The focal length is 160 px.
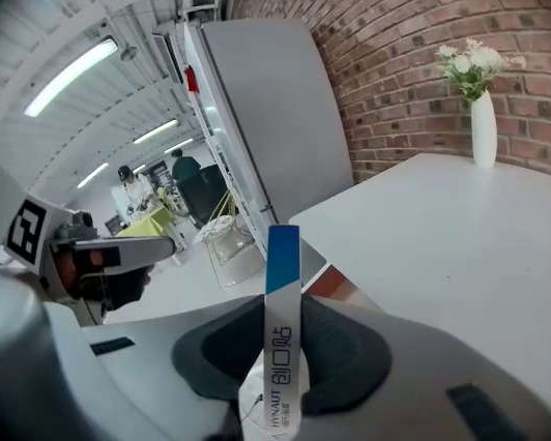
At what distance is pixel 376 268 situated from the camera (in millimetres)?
167

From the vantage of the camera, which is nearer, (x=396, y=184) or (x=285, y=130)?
(x=396, y=184)

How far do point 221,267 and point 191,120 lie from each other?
4051mm

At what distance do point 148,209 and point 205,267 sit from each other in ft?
4.047

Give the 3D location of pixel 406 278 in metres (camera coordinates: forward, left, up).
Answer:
(0.138, -0.147, -0.066)

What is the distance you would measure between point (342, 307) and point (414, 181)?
39.7 centimetres

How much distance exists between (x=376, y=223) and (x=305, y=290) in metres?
0.242

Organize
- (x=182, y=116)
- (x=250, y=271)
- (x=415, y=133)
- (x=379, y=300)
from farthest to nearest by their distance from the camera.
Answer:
(x=182, y=116), (x=250, y=271), (x=415, y=133), (x=379, y=300)

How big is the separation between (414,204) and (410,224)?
0.066m

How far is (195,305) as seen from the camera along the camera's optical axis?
4.143ft

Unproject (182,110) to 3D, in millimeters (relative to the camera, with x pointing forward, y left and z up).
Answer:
(3220, 2390, 2806)

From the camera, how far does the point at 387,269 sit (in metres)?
0.159

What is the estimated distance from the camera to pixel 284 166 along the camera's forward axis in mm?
620

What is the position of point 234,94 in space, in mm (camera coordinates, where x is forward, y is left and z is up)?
(468, 151, 450)

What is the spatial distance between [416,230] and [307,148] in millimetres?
557

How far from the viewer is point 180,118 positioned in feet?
11.074

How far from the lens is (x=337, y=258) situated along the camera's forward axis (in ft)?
0.670

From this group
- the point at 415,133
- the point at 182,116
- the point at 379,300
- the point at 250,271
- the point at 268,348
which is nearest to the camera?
the point at 268,348

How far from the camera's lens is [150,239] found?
134 millimetres

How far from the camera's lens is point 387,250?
182 mm

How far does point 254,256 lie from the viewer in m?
1.603

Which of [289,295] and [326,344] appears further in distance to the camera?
[289,295]
